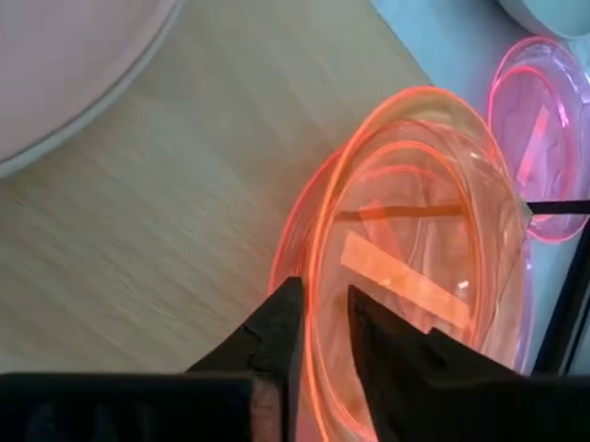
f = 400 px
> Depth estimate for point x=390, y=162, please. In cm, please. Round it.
The depth is 17cm.
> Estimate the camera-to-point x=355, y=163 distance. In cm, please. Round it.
About 16cm.
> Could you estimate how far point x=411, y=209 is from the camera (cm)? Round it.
Estimated at 18cm.
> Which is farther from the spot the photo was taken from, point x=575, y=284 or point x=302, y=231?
It's point x=575, y=284.
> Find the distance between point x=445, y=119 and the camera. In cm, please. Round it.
Depth: 18cm.
